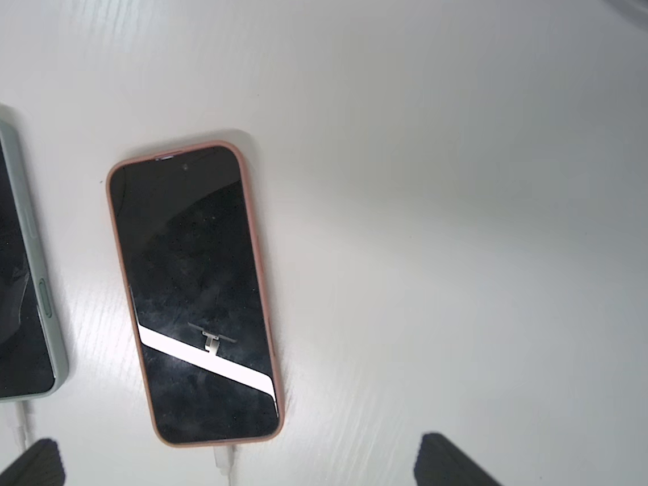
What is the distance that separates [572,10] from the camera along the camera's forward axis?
8.09 inches

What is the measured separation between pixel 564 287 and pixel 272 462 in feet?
0.57

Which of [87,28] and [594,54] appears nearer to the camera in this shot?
[87,28]

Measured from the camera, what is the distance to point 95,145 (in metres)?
0.18

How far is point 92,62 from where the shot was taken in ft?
0.59

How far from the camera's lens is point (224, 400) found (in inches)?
7.85

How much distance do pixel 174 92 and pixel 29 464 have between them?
6.59 inches

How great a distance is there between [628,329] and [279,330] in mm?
171

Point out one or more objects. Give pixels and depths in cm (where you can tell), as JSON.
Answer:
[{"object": "white charging cable", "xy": [222, 460]}, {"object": "pink phone", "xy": [194, 292], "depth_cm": 19.0}]

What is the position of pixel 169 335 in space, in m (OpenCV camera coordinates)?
(-0.083, 0.047, 0.193)

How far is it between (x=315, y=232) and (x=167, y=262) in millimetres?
79

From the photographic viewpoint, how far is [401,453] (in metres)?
0.22

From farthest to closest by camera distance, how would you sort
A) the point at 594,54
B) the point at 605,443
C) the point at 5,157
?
the point at 605,443 > the point at 594,54 > the point at 5,157

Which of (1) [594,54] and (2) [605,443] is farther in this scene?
(2) [605,443]

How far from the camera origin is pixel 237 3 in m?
0.19

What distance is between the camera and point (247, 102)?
19.2 cm

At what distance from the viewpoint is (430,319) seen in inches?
8.49

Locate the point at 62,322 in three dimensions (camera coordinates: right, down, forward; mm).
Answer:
(-151, 43, 194)
